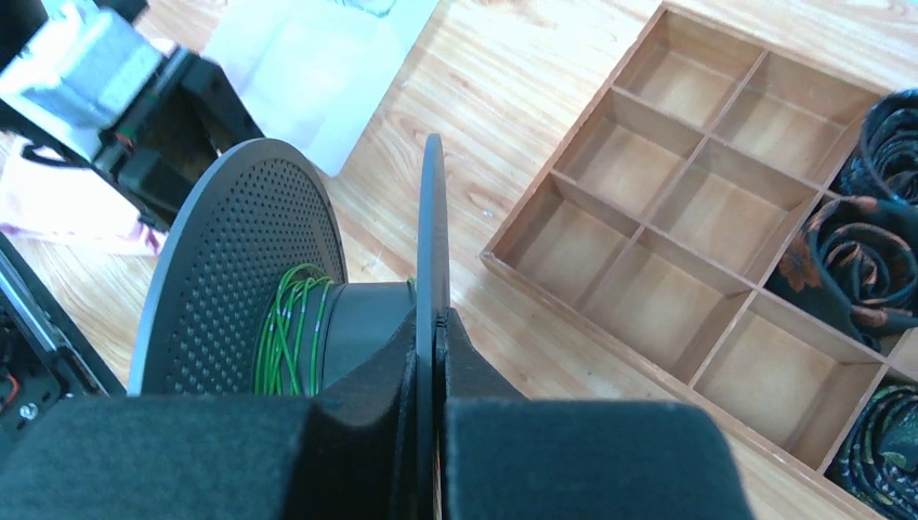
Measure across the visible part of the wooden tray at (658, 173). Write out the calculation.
True size ≈ 25.9 cm
Edges: (671, 387), (876, 86)
Size in the image = √((876 - 671)² + (387 - 86)²) = 364 px
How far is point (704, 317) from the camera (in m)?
0.357
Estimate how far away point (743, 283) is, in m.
0.317
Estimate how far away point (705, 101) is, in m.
0.397
